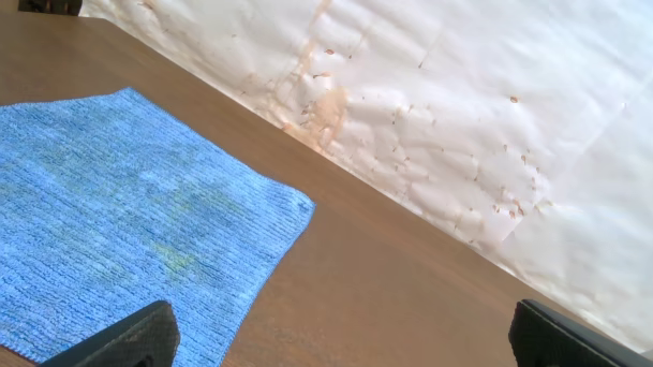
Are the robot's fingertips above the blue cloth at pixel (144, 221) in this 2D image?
no
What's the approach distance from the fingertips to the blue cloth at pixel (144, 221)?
0.186 meters
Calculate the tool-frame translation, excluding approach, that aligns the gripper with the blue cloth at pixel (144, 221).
left: 0.186 meters, down: 0.087 meters
